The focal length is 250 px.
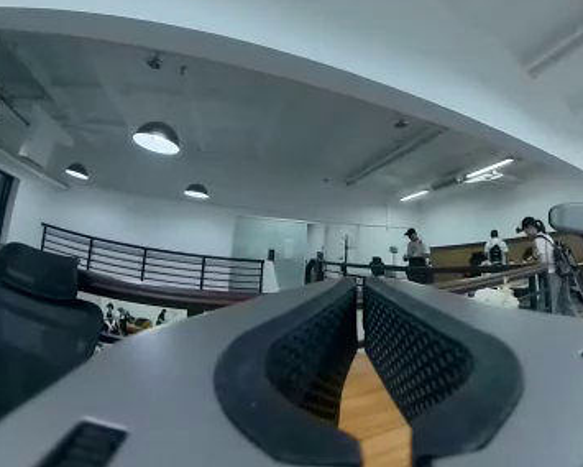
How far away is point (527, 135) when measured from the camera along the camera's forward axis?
1.54 m

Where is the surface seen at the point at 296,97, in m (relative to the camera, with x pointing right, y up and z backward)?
(-0.001, 1.997, -3.373)

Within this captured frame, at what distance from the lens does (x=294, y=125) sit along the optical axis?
425.2 cm

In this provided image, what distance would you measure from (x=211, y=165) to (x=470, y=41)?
6.16m

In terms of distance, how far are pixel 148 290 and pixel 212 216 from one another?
6228 mm

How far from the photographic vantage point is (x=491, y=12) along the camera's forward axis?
1395mm

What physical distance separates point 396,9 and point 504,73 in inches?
59.47

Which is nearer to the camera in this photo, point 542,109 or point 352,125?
point 542,109

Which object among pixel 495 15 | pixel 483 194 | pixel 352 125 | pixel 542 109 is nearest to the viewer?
pixel 495 15

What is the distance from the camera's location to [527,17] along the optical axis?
1.24 m

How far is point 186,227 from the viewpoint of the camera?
6.79m

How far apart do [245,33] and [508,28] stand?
307.6 cm

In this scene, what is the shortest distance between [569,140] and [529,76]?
1.10 m

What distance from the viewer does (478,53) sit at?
1.52 metres

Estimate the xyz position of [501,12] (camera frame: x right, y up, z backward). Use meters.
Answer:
(2.223, 2.336, -1.341)

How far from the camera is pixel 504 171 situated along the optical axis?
13.325 feet

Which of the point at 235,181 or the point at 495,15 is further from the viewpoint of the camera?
the point at 235,181

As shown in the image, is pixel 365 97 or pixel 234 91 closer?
pixel 365 97

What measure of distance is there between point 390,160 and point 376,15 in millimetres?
4118

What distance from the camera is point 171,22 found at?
3.105 ft

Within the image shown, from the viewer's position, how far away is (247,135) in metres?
4.80

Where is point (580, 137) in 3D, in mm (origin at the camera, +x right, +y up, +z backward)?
(4450, 1183, -2017)

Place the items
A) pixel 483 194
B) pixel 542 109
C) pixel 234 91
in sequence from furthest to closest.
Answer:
1. pixel 483 194
2. pixel 234 91
3. pixel 542 109
